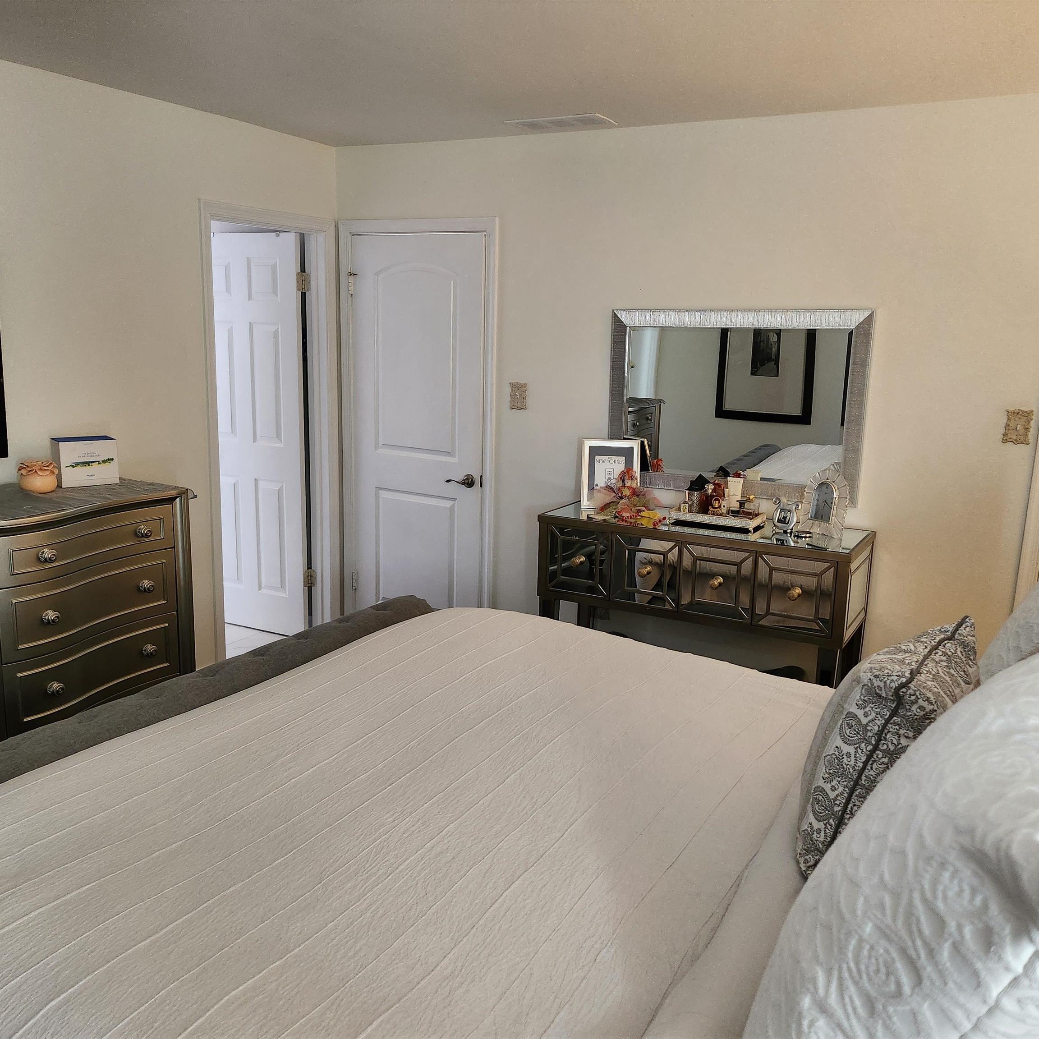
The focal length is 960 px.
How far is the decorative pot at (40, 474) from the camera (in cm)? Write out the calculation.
Opposite edges: (17, 472), (57, 472)
True size: about 13.9 cm
Apparent size = 57 - 17 = 40 px
Distance from the camera = focal length * true size / apparent size = 960 * 13.9 / 40 = 333.6 cm
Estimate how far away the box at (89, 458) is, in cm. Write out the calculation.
Opposite edges: (52, 456), (116, 456)
True size: about 23.2 cm
Apparent size = 116 - 52 = 64 px
Distance from the camera = focal length * true size / apparent size = 960 * 23.2 / 64 = 348.0 cm
